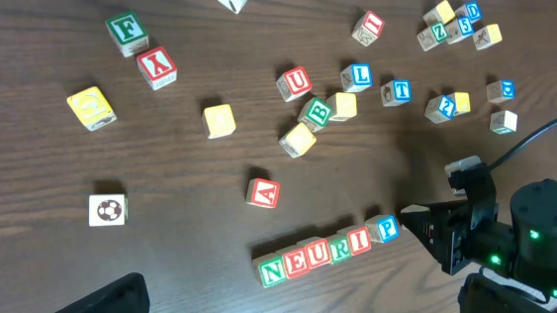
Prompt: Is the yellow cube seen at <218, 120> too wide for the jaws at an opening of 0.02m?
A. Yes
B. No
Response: A

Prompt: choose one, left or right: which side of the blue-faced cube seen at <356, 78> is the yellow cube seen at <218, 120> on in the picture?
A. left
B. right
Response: A

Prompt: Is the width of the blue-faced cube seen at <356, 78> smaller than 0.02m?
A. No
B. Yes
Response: A

